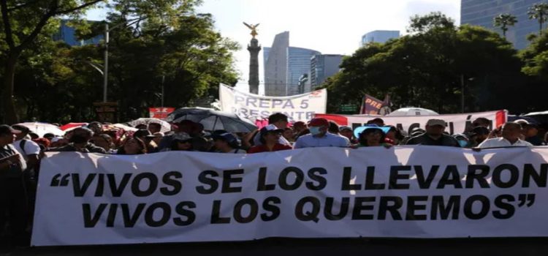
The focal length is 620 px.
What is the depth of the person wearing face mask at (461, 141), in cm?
914.1
